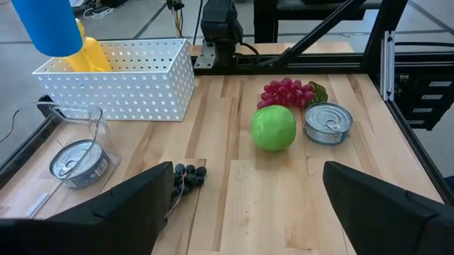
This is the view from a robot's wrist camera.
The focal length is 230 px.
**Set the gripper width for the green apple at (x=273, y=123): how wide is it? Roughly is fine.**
8 cm

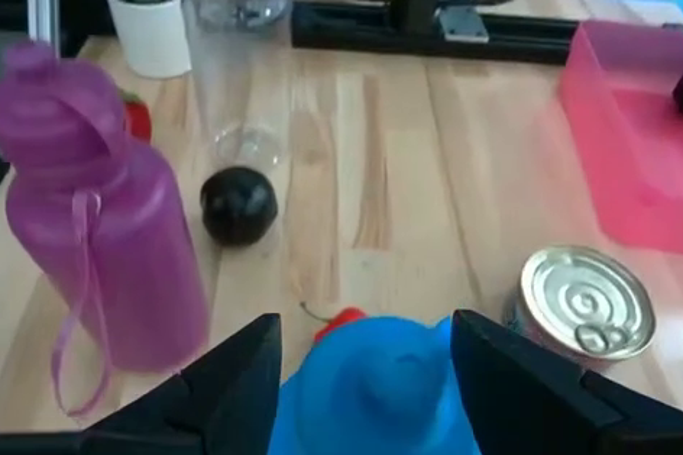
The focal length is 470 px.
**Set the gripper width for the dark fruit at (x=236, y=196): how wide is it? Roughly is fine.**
5 cm

